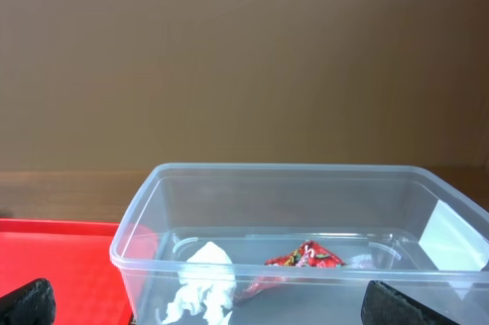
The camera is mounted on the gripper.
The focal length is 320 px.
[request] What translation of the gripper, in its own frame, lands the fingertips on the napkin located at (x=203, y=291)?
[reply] 0.005 m left, then 0.125 m down, then 0.130 m forward.
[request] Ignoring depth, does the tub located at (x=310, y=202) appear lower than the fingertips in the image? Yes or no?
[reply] No.
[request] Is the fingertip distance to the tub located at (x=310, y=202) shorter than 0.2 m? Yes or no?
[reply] No.
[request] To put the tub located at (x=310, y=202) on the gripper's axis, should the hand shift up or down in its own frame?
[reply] Down.
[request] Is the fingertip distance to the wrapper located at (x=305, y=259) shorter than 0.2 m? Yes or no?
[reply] No.
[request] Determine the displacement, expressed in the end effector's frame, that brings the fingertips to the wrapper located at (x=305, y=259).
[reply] 0.107 m right, then 0.159 m down, then 0.215 m forward.
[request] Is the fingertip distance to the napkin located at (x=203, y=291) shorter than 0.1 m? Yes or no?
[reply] No.
